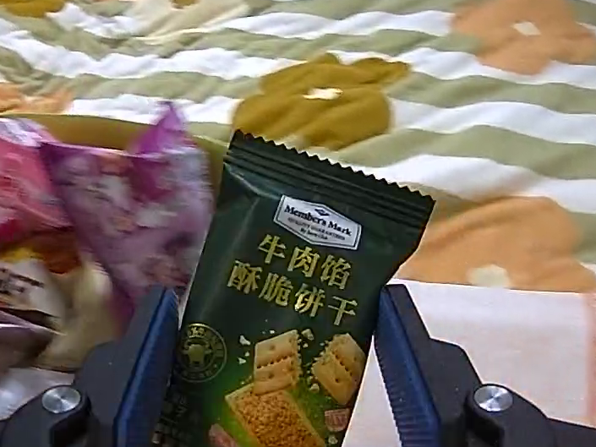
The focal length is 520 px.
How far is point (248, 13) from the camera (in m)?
1.033
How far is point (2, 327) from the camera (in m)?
0.270
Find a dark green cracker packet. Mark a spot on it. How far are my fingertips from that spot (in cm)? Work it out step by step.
Where the fingertips would meet: pixel (274, 313), depth ≈ 12.9 cm
Dark green cracker packet: pixel (305, 242), depth ≈ 11.3 cm
Ahead = object depth − fingertip depth = 11.3 − 12.9 = -1.6 cm
Right of the fingertips ≈ 0.7 cm
Down from the fingertips ≈ -2.1 cm
Straight-line distance = √(ahead² + right² + down²) = √((-1.6)² + 0.7² + (-2.1)²) = 2.7 cm
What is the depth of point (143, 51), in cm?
101.0
